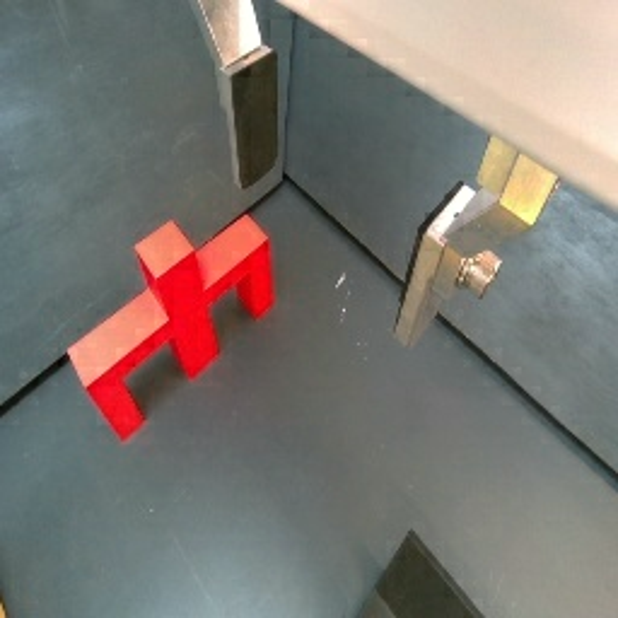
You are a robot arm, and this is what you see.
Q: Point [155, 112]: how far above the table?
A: 0.087m
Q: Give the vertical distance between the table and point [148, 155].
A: 0.069m
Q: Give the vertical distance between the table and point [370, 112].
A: 0.070m
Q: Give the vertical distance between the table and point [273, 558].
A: 0.000m
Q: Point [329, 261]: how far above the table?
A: 0.000m
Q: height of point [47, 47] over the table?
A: 0.138m
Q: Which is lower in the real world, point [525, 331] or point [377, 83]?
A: point [525, 331]
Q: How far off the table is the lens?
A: 0.285m
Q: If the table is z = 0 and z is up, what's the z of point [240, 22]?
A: 0.231m
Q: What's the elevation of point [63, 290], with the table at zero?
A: 0.036m
